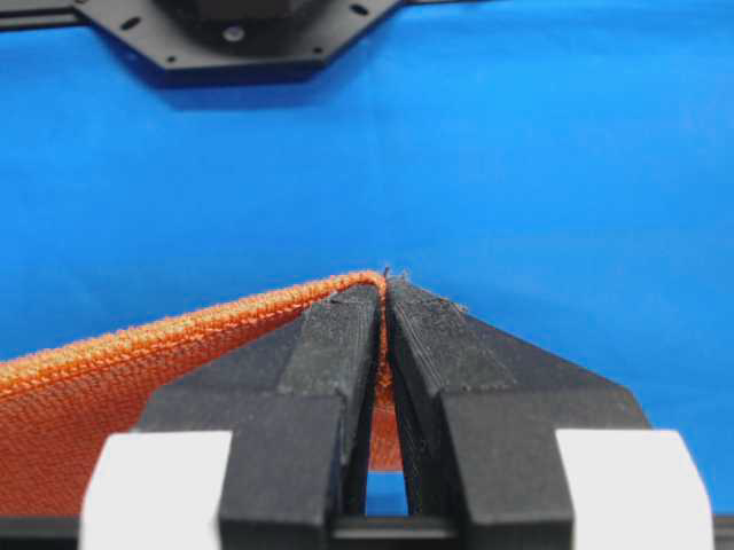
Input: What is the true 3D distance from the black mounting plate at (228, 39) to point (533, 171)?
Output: approx 17.4 cm
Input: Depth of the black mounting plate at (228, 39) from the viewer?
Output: It's roughly 38.7 cm from the lens.
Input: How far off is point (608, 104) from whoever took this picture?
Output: It's roughly 38.3 cm from the lens.
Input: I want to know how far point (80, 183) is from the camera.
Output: Maybe 35.9 cm.
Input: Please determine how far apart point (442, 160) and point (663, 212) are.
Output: Around 10.8 cm.
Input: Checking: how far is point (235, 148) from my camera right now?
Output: Approximately 36.8 cm.
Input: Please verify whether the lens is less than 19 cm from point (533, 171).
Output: No.
